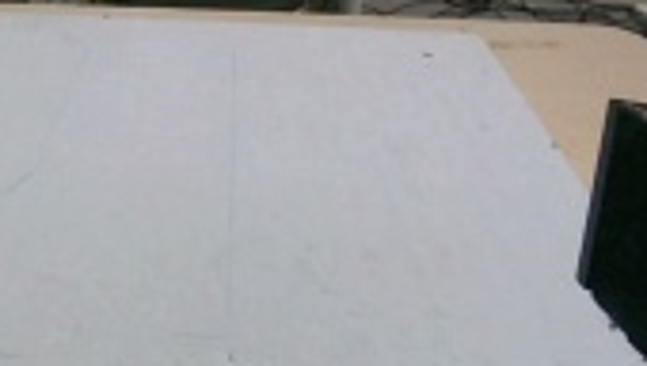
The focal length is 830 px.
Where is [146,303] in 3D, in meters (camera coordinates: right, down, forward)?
(-0.050, 0.034, 0.233)

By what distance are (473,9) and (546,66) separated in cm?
225.0

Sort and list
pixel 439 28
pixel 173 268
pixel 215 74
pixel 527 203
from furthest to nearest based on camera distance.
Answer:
pixel 439 28
pixel 215 74
pixel 527 203
pixel 173 268

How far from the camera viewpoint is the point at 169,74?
37.1 cm

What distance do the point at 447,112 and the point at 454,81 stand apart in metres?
0.036

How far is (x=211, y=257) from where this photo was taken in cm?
25.4

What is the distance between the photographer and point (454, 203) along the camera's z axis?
0.298m

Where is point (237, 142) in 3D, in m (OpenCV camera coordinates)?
(-0.034, -0.016, 0.321)

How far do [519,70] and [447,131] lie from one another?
0.140 meters

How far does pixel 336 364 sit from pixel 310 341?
1.0 centimetres

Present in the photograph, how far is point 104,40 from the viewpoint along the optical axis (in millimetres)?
402

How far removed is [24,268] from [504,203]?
0.162 m

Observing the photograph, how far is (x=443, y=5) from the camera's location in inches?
104.59

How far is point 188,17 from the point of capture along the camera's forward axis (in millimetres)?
449

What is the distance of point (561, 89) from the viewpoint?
1.468ft

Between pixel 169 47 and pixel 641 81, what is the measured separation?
245mm

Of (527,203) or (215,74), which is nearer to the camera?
(527,203)

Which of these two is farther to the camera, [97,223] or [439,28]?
[439,28]

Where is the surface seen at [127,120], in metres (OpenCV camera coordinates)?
(-0.080, -0.025, 0.330)

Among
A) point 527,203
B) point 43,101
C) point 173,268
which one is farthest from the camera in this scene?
point 43,101

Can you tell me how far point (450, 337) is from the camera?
0.773ft

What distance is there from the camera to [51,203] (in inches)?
10.64
